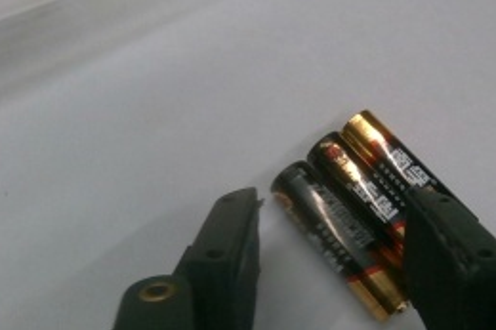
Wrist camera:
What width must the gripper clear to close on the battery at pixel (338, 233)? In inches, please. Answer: around 0.6 in
